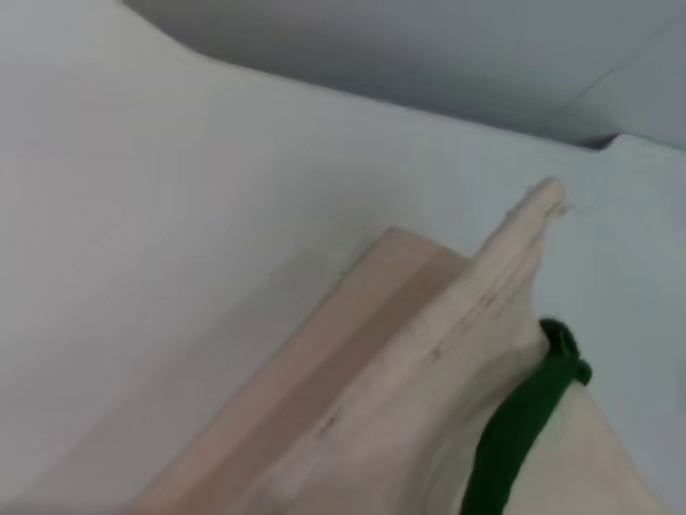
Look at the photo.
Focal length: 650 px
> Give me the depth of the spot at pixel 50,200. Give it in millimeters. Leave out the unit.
226
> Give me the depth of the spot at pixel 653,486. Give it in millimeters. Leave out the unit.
335
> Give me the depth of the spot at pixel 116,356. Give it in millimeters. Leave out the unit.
214
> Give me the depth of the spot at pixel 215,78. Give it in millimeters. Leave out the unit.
293
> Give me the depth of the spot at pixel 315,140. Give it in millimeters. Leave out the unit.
314
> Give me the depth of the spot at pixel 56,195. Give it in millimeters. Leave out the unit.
228
